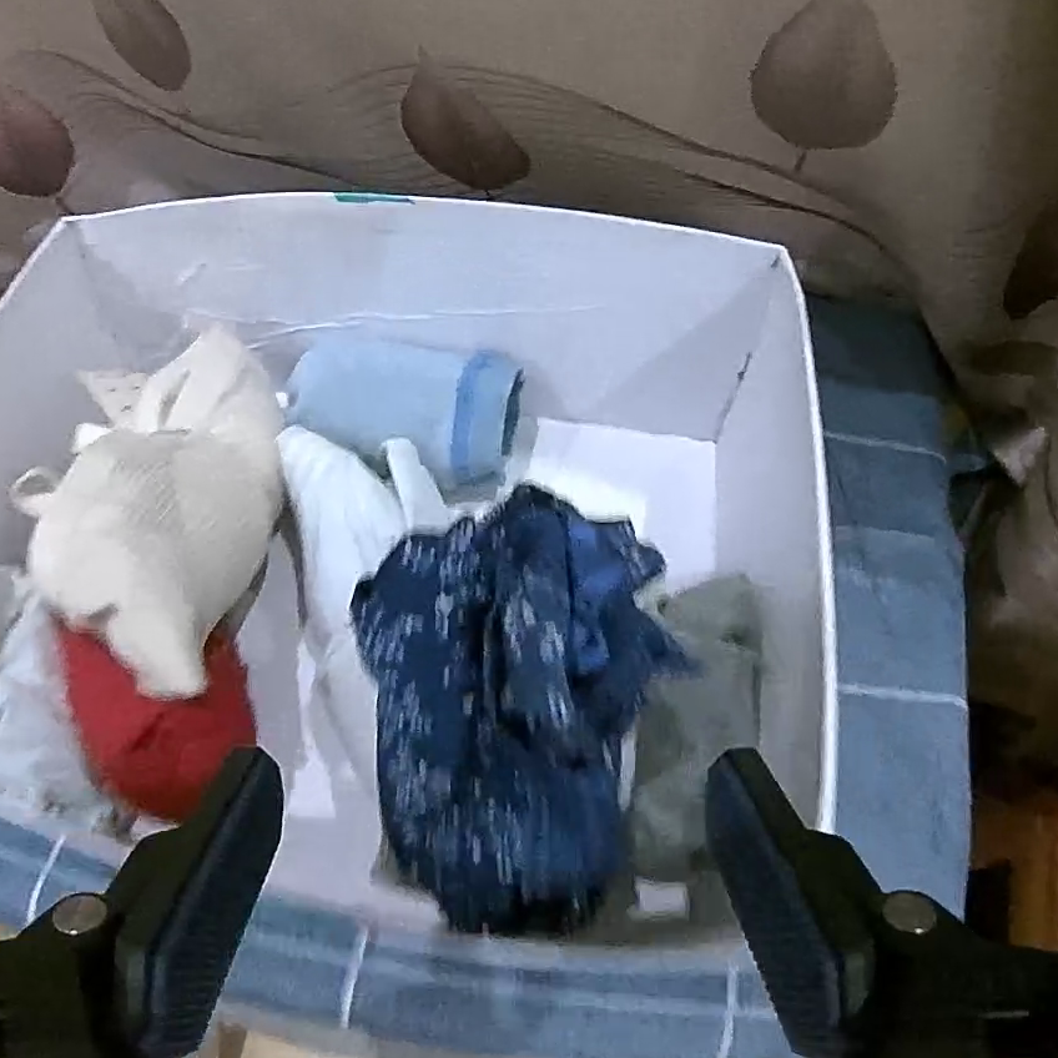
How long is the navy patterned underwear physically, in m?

0.092 meters.

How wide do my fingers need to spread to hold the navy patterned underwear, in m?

0.058 meters.

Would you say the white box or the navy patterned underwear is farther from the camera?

The white box.

